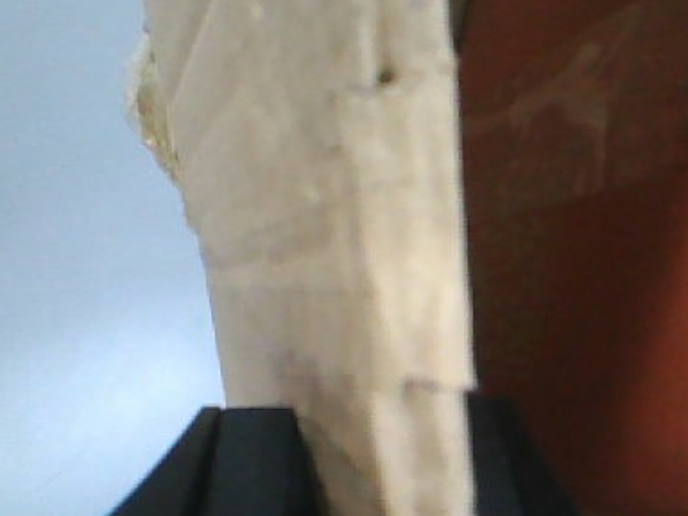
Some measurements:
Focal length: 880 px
Has the spot at column 380, row 70 got more than 41 mm of space between it and the camera? True or false?
true
Is the smaller carton at column 667, row 266 or is the box at column 309, row 176 the farther one from the camera?
the smaller carton
What's the camera's distance to the spot at column 357, row 276? No need to be exact.
91 mm
Quick check: how far is the spot at column 380, row 70 from the box at column 309, row 176? No need to be exact.
23 mm
How much further away from here is the spot at column 235, row 260 than the spot at column 454, row 201? No need to be exact.
82 mm
Distance between the smaller carton at column 667, row 266 and the spot at column 393, row 292 please
No need to be exact.
114 mm
